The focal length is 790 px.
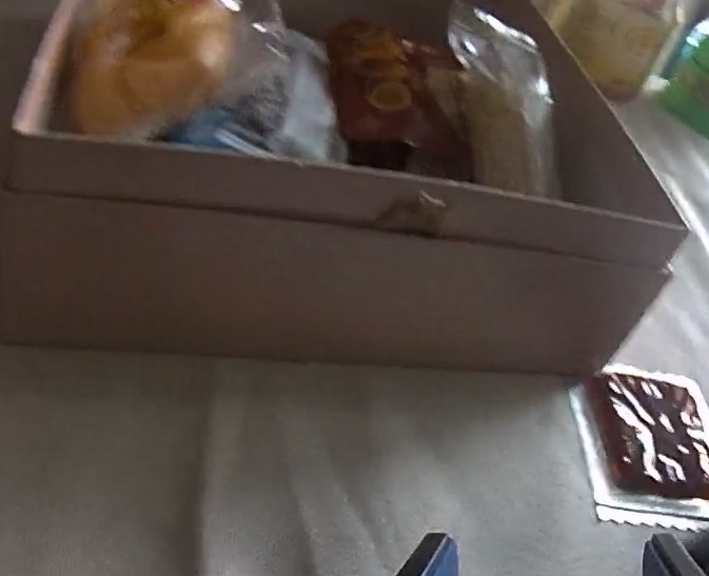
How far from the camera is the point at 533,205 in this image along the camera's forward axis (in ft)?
0.686

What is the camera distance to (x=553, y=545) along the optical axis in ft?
0.670

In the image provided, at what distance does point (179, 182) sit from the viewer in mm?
184

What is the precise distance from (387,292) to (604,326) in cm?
7.8

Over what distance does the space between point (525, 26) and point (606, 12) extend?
14.0cm

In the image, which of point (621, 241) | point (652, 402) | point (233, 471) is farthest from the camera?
point (652, 402)

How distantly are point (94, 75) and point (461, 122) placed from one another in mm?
138

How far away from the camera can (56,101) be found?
24.0cm

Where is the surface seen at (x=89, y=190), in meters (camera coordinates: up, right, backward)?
(0.024, -0.064, -0.180)

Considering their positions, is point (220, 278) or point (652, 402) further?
point (652, 402)

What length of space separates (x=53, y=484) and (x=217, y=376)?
5.9 cm

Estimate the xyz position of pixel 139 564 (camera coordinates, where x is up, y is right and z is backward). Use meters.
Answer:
(-0.061, -0.052, -0.169)

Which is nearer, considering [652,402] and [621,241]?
[621,241]

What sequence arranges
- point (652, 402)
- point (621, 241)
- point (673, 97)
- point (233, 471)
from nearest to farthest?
point (233, 471) → point (621, 241) → point (652, 402) → point (673, 97)

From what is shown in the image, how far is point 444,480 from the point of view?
0.213 meters

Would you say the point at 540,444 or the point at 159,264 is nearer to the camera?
the point at 159,264

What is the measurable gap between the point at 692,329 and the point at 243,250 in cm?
20.3

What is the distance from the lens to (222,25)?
249mm

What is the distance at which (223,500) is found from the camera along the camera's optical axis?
189 millimetres

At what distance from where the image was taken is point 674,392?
0.887 feet

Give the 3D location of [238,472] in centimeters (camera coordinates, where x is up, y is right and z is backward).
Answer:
(-4.6, -3.1, -19.7)

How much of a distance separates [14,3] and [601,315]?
12.12 inches

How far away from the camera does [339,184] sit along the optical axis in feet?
0.636
